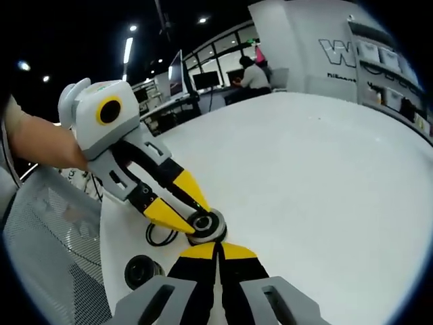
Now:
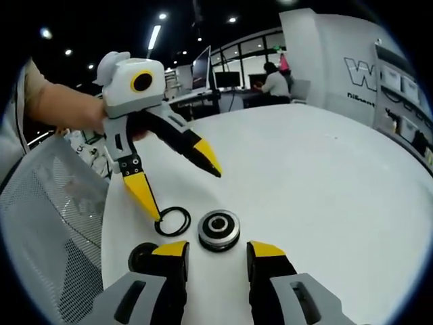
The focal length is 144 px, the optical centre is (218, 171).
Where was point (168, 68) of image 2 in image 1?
[147, 79]
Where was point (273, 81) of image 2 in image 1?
[251, 74]
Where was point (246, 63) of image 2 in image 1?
[222, 61]
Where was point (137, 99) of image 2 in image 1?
moved
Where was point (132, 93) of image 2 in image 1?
moved
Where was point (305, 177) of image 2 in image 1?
[290, 165]
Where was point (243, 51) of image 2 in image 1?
[218, 50]
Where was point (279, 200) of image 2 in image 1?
[264, 194]
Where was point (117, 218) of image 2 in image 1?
[112, 236]
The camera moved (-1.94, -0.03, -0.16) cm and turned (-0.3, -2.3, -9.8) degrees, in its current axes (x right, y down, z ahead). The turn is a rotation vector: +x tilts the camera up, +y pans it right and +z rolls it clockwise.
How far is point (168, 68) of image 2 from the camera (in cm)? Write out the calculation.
Same point in image 1: (147, 79)
Lens distortion: too large to triangulate
Depth by eye ≈ 393.4 cm
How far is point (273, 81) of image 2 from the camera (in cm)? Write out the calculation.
Same point in image 1: (251, 74)
Lens distortion: too large to triangulate
Depth by eye ≈ 158.6 cm
